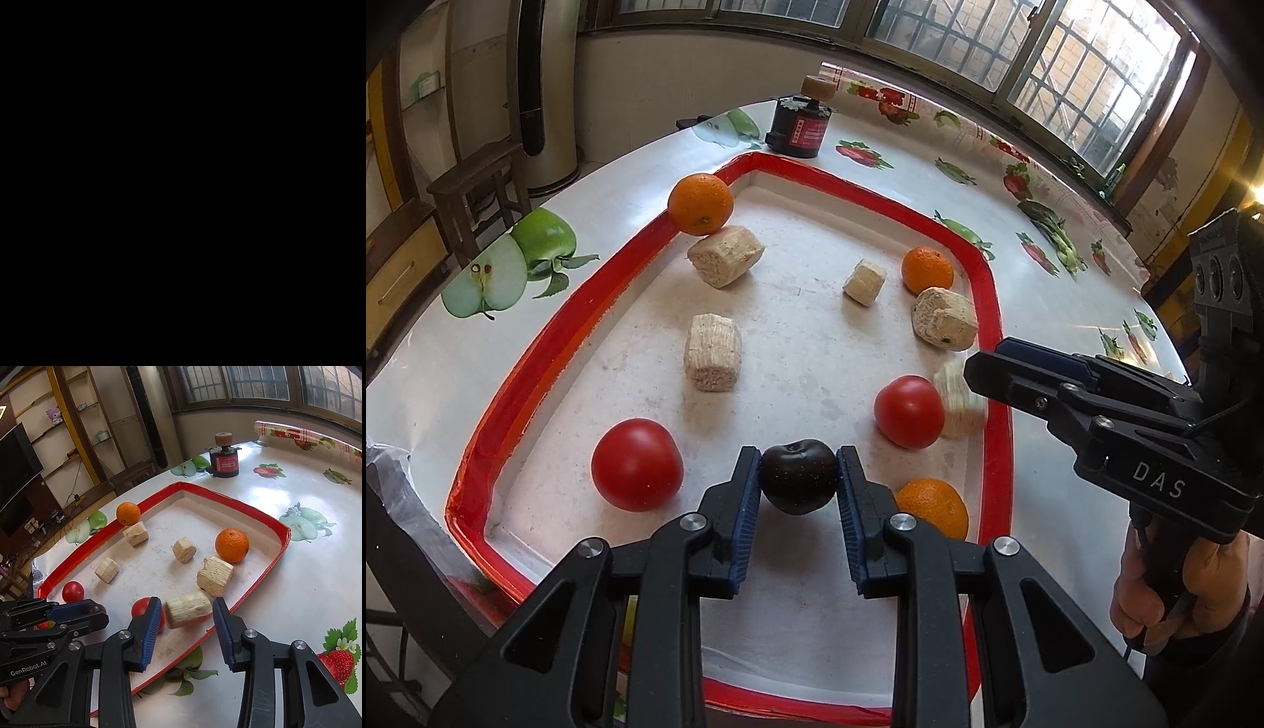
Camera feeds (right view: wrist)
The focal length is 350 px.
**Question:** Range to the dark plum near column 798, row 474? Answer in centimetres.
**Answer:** 11.0 centimetres

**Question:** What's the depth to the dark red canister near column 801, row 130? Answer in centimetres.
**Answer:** 29.1 centimetres

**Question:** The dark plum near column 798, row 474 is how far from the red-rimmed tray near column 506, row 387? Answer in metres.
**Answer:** 0.112 metres

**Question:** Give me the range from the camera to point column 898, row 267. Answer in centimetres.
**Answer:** 23.8 centimetres

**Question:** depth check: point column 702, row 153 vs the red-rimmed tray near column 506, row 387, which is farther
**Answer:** point column 702, row 153

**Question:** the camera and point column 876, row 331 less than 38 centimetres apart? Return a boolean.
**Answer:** true

